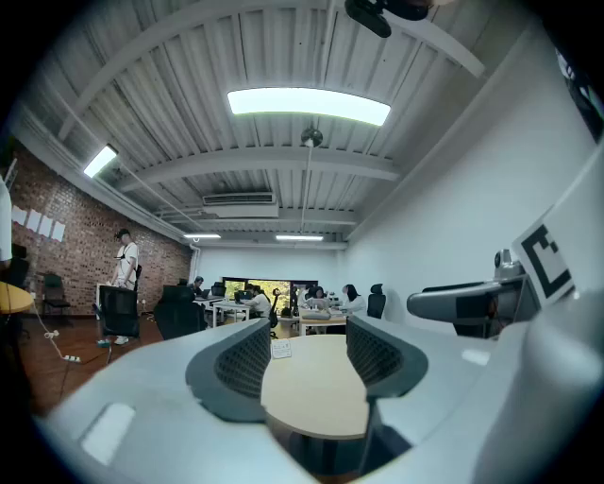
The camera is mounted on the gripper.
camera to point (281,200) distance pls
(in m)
Somewhere near 3.019 metres.
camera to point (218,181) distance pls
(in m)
Somewhere near 2.272 metres.
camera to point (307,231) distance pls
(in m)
Somewhere near 4.656 metres.
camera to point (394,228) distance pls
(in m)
Somewhere near 2.081 metres.
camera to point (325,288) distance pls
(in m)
Somewhere near 4.751 metres.
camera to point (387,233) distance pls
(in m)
Somewhere near 2.294 metres.
